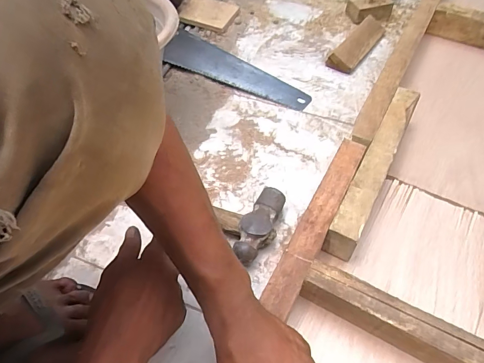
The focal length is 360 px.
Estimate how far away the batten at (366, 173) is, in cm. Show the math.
Opposite edges: (406, 89), (334, 255)
Actual span ≈ 26.6 cm
Span in the image = sqrt((406 - 334)^2 + (255 - 89)^2) = 181 px
Depth = focal length * actual span / span in the image = 360 * 26.6 / 181 = 52.9 cm
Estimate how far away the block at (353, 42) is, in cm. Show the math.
Opposite edges: (377, 20), (335, 69)
Actual span ≈ 14.0 cm
Span in the image = sqrt((377 - 335)^2 + (69 - 20)^2) = 65 px
Depth = focal length * actual span / span in the image = 360 * 14.0 / 65 = 77.5 cm
